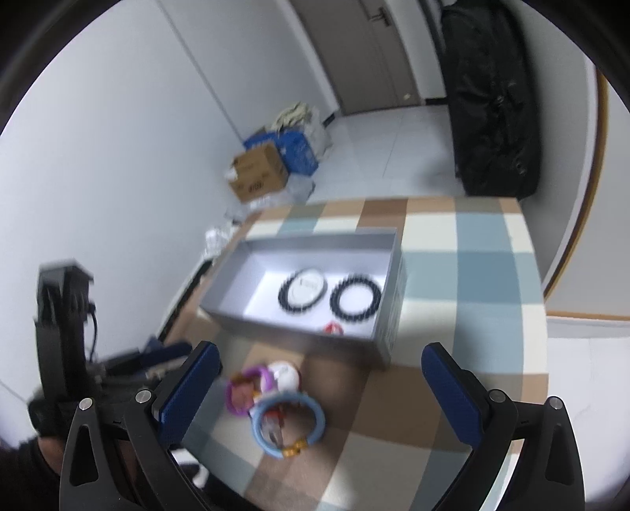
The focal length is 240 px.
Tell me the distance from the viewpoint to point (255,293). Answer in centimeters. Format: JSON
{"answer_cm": 29.5}
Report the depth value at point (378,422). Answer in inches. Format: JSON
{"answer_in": 6.0}
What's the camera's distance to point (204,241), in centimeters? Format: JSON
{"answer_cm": 111.7}
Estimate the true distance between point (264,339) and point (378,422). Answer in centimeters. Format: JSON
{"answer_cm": 12.7}
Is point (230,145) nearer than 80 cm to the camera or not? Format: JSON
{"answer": false}
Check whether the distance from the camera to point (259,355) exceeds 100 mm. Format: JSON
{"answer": true}
